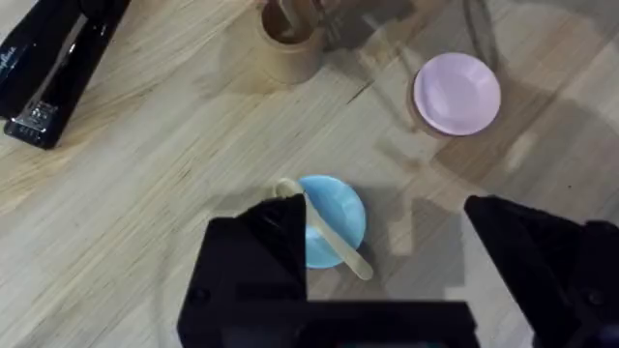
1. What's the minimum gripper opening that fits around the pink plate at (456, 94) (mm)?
Approximately 80 mm
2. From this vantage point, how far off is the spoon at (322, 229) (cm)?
Approximately 29.0 cm
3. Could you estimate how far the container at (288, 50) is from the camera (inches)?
Approximately 10.8 in
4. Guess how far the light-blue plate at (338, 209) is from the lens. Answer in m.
Approximately 0.306 m
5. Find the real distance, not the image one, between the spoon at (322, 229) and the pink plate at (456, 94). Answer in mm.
Approximately 179 mm
